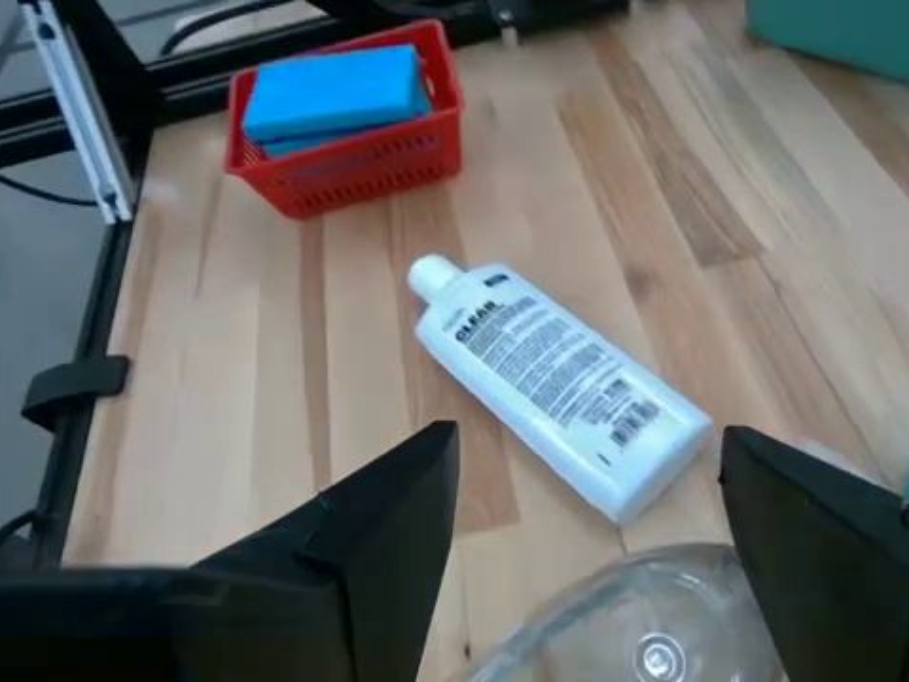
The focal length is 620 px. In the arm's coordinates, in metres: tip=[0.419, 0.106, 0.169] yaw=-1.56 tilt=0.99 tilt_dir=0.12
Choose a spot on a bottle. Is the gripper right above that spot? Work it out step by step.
Bottle: pixel (614, 429)
Spot straight below the gripper: (621, 614)
Offset right in the picture ≈ 0.002 m
Offset up in the picture ≈ 0.078 m
Picture right, in the arm's axes = (cos(yaw), sin(yaw)) = (cos(-1.56), sin(-1.56)) = (0.011, -1.000)
Picture up, in the arm's axes = (-sin(yaw), cos(yaw)) = (1.000, 0.011)
Move = offset right × picture right + offset up × picture up = 0.002 × (0.011, -1.000) + 0.078 × (1.000, 0.011) = (0.078, -0.001) m
Target = tip + move = (0.419, 0.106) + (0.078, -0.001) = (0.497, 0.105) m
Length of the move = √(0.078² + (-0.001)²) = 0.078 m
Lined up (within 0.02 m)? 0.078 ≥ 0.02, so no
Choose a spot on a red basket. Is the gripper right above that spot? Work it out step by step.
Red basket: pixel (404, 154)
Spot straight below the gripper: (621, 614)
Offset right in the picture ≈ -0.118 m
Offset up in the picture ≈ 0.281 m
Picture right, in the arm's axes = (cos(yaw), sin(yaw)) = (cos(-1.56), sin(-1.56)) = (0.011, -1.000)
Picture up, in the arm's axes = (-sin(yaw), cos(yaw)) = (1.000, 0.011)
Move = offset right × picture right + offset up × picture up = -0.118 × (0.011, -1.000) + 0.281 × (1.000, 0.011) = (0.280, 0.121) m
Target = tip + move = (0.419, 0.106) + (0.280, 0.121) = (0.699, 0.227) m
Length of the move = √(0.280² + 0.121²) = 0.305 m
Lined up (within 0.02 m)? 0.305 ≥ 0.02, so no
